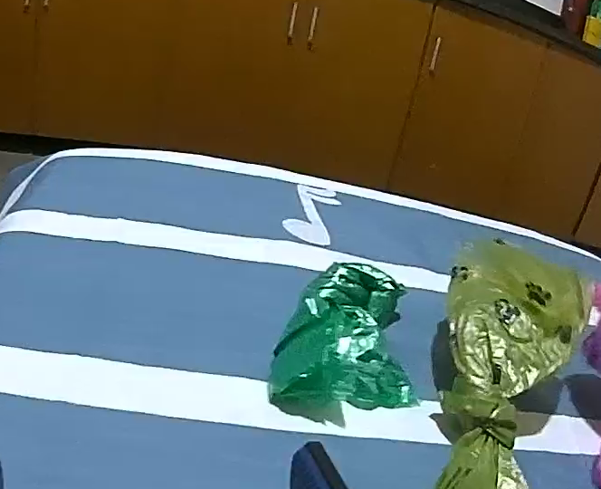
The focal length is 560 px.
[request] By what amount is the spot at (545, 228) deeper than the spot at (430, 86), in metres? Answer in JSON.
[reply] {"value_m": 0.29}
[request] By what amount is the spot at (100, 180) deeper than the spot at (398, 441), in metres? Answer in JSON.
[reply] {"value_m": 0.15}
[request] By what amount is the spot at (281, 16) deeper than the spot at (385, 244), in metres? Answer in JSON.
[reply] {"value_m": 1.11}
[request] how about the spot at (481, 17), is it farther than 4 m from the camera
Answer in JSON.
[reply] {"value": false}
